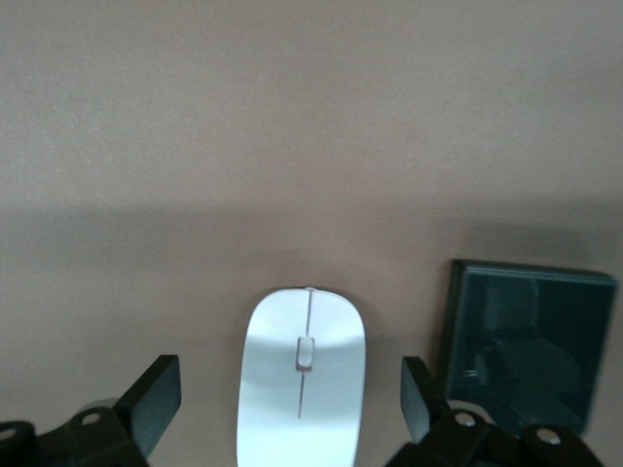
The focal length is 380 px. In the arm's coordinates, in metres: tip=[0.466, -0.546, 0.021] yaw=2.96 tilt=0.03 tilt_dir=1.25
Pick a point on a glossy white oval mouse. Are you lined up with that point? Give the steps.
Glossy white oval mouse: at (303, 382)
Spot straight below the gripper: (291, 376)
Error right in the image ≈ 0.004 m
Error up in the image ≈ -0.002 m
Image right, in the arm's axes = (cos(yaw), sin(yaw)) = (cos(2.96), sin(2.96)) = (-0.984, 0.181)
Image up, in the arm's axes = (-sin(yaw), cos(yaw)) = (-0.181, -0.984)
Move = error right × image right + error up × image up = 0.004 × (-0.984, 0.181) + (-0.002) × (-0.181, -0.984) = (-0.004, 0.003) m
Goal = tip + move = (0.466, -0.546) + (-0.004, 0.003) = (0.462, -0.543) m
Length of the move = √((-0.004)² + 0.003²) = 0.005 m
Lined up (within 0.02 m)? 0.005 < 0.02, so yes
